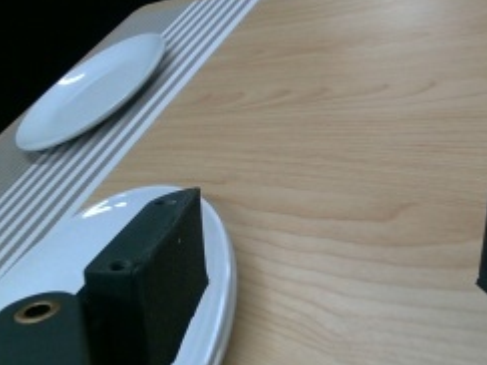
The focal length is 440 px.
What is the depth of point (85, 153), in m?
0.431
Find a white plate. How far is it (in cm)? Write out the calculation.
Pixel: (103, 81)
Edges: (19, 146), (161, 39)
Span in pixels = sqrt((161 - 19)**2 + (146 - 39)**2) = 178 px
Physical span ~ 20.3 cm
Depth = focal length * physical span / span in pixels = 440 * 20.3 / 178 = 50.2 cm
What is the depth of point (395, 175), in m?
0.239
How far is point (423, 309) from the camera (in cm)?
18.3
